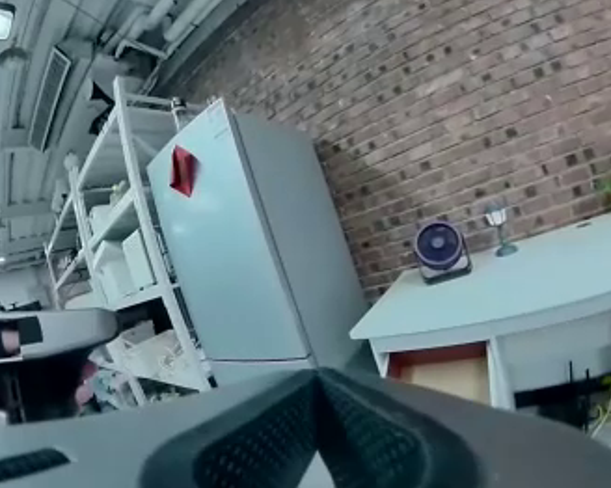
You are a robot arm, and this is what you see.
Where along the depth axis is the open drawer near (x=444, y=375), counting from the camera (cm)? 69.8
Depth to the spot at (x=513, y=149), please. Report lengths in cm. 86.4
How much extra depth does the spot at (x=136, y=28) have over the spot at (x=360, y=343) (cm)? 21.3
How far into the scene is the spot at (x=170, y=200), counting from the camera (cm)? 99.9
